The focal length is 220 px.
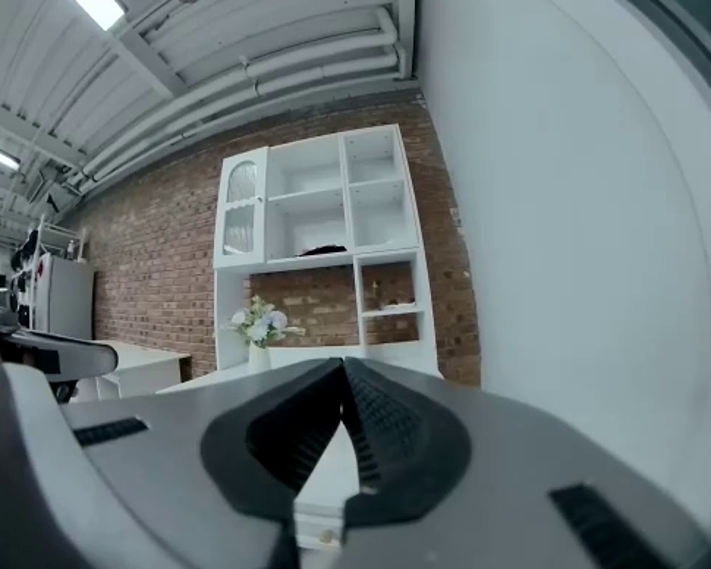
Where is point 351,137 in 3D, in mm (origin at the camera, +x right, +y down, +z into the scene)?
(-15, -730, 955)

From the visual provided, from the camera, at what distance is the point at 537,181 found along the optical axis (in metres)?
0.513

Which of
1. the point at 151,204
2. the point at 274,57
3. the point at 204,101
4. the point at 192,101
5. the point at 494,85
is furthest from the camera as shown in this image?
the point at 151,204

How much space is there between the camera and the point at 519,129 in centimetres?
50.7

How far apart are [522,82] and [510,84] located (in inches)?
2.50

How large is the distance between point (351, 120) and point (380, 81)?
441 millimetres

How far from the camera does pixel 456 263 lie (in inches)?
44.58

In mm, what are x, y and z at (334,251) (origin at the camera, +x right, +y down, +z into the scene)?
(-87, -140, 938)

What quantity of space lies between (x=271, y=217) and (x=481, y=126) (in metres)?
1.042

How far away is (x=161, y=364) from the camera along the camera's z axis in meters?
1.050

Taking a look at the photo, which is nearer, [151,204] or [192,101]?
[192,101]

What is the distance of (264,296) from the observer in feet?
4.103

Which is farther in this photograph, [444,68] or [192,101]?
[192,101]

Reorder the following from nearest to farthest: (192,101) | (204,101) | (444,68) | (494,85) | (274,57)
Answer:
(494,85) < (444,68) < (274,57) < (192,101) < (204,101)

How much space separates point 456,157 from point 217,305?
144.5 cm

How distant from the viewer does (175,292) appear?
1.338 m

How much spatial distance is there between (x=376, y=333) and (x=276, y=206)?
834 mm

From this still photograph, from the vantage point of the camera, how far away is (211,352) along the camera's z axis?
126.5 cm

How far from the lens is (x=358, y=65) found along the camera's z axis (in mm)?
986

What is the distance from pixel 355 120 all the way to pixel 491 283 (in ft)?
4.287

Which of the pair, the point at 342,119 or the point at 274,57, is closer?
the point at 274,57

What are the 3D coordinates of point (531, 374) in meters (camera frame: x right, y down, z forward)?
(0.617, 0.335, 0.663)

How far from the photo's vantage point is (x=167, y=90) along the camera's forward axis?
0.944 metres
